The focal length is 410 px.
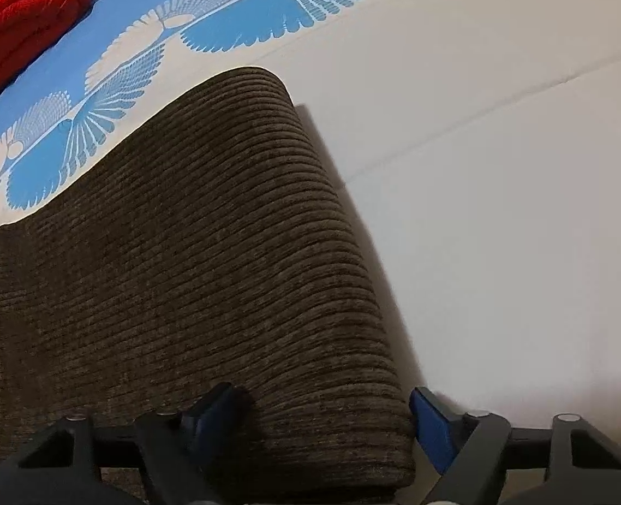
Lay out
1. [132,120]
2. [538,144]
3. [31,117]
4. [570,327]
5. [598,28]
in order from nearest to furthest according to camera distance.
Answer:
[570,327] < [538,144] < [598,28] < [132,120] < [31,117]

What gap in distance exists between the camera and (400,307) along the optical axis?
188mm

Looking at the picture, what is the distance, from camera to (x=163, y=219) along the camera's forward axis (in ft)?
0.68

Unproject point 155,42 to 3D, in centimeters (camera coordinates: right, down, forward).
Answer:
(-19.5, -27.1, 44.4)

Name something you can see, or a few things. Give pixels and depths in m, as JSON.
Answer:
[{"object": "bedsheet", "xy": [519, 193], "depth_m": 0.195}, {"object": "pants", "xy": [198, 270], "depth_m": 0.187}]

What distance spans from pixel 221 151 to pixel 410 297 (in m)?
0.12

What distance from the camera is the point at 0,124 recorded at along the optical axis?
585 mm

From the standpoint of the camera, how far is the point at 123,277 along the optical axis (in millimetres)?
203

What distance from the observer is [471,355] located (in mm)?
166

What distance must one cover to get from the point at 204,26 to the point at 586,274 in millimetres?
449

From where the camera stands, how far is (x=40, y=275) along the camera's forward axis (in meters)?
0.23

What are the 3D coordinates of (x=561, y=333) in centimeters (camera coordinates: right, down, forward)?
(11.3, 3.4, 15.6)

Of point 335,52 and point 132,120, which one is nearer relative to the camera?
point 335,52

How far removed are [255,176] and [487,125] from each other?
141 millimetres

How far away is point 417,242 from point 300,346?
87 millimetres

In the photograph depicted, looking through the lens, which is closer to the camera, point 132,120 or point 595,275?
point 595,275

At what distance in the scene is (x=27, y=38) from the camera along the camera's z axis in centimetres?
64.8

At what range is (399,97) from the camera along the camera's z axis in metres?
0.26
